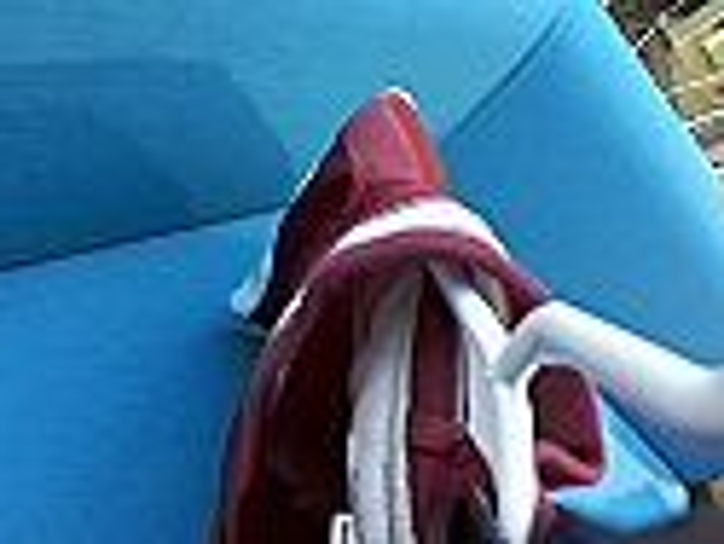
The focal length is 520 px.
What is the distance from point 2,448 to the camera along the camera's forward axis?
364 millimetres

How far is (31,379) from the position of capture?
1.281ft

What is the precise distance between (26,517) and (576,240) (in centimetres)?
71.4

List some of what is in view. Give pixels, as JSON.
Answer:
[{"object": "thin white plastic hanger", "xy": [668, 373]}]

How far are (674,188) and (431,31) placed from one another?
43.8 centimetres

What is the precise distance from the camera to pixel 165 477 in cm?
41.7

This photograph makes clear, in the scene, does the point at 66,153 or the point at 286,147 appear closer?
the point at 66,153

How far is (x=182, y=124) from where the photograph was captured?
38.1 centimetres

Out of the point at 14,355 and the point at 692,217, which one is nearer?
the point at 14,355

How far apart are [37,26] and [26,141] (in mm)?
80

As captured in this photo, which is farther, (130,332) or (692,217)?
(692,217)

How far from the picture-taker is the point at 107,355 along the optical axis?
0.429 meters

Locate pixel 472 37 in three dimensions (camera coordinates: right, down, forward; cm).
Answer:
(11.1, -23.5, 52.2)

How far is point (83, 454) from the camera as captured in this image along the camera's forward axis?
0.390 m

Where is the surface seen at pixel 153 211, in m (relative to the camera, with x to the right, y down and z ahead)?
(-0.179, -0.052, 0.458)

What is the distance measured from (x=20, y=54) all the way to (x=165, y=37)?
0.075m

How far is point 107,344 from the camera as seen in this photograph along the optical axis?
0.433m

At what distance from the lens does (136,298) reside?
0.463 meters
